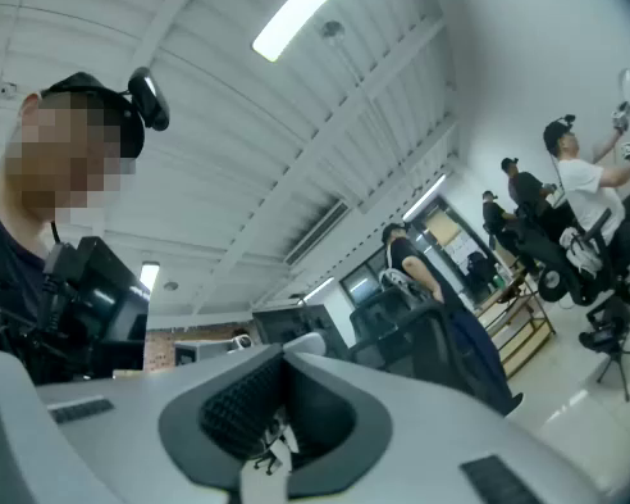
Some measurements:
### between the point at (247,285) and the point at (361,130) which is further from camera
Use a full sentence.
Checking the point at (247,285) against the point at (361,130), the farther from the camera turns out to be the point at (247,285).

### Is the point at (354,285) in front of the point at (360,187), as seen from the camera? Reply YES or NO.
NO.

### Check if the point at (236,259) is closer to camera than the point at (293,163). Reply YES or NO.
NO.

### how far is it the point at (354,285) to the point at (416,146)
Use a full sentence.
The Euclidean distance from the point at (354,285) to the point at (416,146) measures 3.52 m.

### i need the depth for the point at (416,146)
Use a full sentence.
The point at (416,146) appears at a camera distance of 3.07 m.

